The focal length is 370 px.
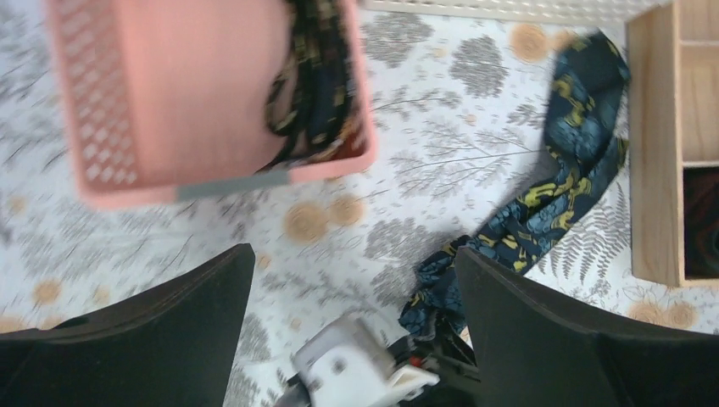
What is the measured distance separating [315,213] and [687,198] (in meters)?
0.349

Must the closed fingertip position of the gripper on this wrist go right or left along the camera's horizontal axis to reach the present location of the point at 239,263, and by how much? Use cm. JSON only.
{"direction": "left", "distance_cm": 4.2}

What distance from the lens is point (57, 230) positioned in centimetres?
32.0

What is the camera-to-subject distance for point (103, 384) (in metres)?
0.063

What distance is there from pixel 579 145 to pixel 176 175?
1.270 feet

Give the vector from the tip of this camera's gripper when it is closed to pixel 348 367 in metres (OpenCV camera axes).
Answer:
(-0.005, 0.063, 0.035)

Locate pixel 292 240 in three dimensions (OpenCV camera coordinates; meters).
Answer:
(-0.065, 0.031, 0.341)

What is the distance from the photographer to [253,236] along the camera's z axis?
33.7 cm

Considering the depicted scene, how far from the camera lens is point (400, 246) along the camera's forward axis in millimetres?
351

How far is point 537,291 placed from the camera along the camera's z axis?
0.097 m

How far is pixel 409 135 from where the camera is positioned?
0.353 meters

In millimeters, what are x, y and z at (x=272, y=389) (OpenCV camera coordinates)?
(-83, 170, 338)

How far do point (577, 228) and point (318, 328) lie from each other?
27.9cm

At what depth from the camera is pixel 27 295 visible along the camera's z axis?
0.317 m

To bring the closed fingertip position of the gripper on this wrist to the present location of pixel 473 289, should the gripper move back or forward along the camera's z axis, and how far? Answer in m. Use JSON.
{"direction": "back", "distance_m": 0.021}

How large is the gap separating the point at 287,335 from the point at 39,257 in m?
0.230

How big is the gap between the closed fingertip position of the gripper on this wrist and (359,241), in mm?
198

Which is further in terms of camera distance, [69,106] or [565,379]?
[69,106]

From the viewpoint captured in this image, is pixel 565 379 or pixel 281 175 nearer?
pixel 565 379

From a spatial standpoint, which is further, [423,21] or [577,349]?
[423,21]

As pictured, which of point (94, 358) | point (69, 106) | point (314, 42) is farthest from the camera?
point (314, 42)

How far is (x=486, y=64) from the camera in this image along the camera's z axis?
0.362m

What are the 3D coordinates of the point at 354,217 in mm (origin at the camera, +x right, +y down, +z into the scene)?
(-6, 9, 347)

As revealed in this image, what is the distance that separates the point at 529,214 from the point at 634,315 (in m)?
0.164

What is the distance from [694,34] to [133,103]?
0.540 metres

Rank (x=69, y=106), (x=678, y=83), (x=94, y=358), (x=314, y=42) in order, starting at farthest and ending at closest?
(x=678, y=83), (x=314, y=42), (x=69, y=106), (x=94, y=358)

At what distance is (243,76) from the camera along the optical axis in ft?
1.094
